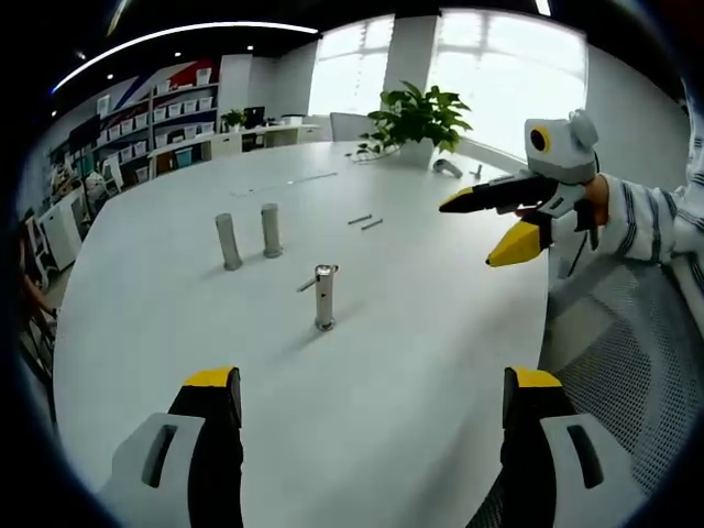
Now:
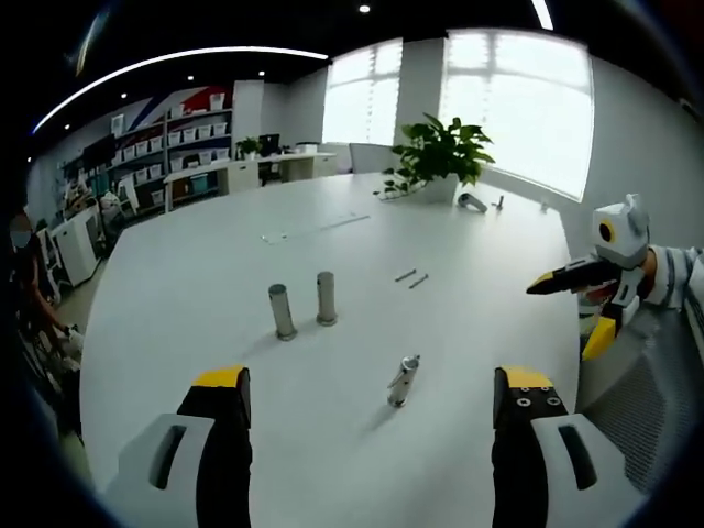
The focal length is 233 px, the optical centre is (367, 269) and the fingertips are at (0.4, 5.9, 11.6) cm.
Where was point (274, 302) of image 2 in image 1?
[221, 232]
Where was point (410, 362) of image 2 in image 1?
[325, 269]
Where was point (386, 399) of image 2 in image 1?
[313, 323]
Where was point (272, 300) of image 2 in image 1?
[219, 230]
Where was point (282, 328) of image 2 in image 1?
[228, 259]
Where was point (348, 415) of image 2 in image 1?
[273, 334]
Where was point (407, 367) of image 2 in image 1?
[320, 273]
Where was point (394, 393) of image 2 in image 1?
[318, 314]
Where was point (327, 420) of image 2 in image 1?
[252, 339]
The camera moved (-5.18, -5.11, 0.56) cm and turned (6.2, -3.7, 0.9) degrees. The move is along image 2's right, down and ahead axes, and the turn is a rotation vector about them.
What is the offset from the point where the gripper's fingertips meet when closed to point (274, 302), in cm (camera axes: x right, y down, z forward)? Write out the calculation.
Same point in image 1: (221, 232)
Lens distortion: too large to triangulate
Depth by eye ≈ 22.1 cm
Right of the camera ≈ -9.3 cm
Down from the camera ≈ 3.3 cm
From the fingertips = (right, down, depth) - fingertips = (-9.3, 3.3, 22.1) - (0.4, 5.9, 11.6) = (-9.7, -2.6, 10.5) cm
Would closing now pinch that exact spot? no
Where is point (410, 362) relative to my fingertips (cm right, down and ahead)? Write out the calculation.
Same point in image 1: (325, 269)
Lens distortion: small
Without the rotation = (325, 269) rotated by (-6.2, 3.7, -0.9) degrees = (340, 295)
Parallax in x = 340 - 410 = -70 px
Pixels from centre = 340 - 367 = -27 px
Depth = (focal length * move right - pixels from centre * move ahead) / parallax = (233 * (-5.18) - (-27) * 0.56) / (-70) = (-1206.94 - (-15.12)) / (-70) = -1191.82 / (-70) = 17.0 cm
Right of the camera ≈ 3.4 cm
Down from the camera ≈ 7.3 cm
From the fingertips = (right, down, depth) - fingertips = (3.4, 7.3, 17.0) - (0.4, 5.9, 11.6) = (3.0, 1.4, 5.4) cm
Would closing now pinch that exact spot? no
